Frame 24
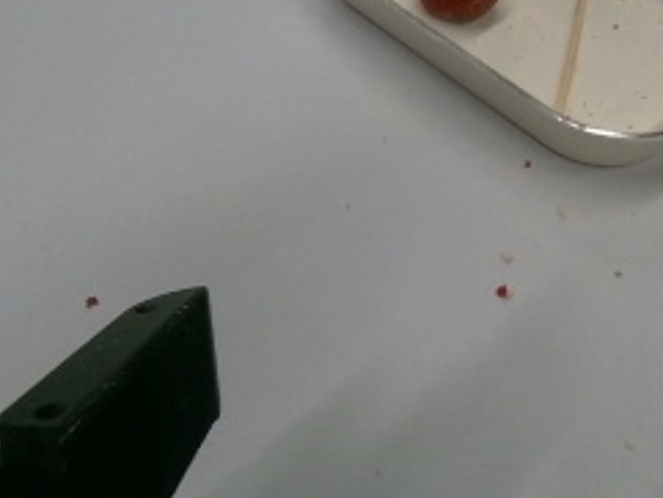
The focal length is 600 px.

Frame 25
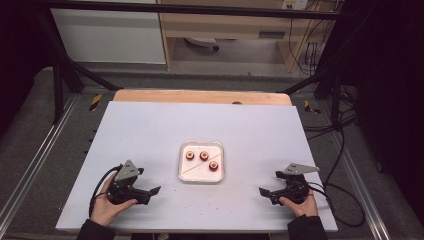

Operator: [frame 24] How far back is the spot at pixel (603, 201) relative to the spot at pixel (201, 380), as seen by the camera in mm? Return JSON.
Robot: {"answer_mm": 71}
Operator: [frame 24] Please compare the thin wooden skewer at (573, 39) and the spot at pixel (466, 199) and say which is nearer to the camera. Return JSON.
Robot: {"answer": "spot at pixel (466, 199)"}
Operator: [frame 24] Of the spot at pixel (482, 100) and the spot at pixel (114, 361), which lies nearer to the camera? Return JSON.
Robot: {"answer": "spot at pixel (114, 361)"}
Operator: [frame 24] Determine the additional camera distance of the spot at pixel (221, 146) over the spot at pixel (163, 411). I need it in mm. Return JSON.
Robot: {"answer_mm": 101}
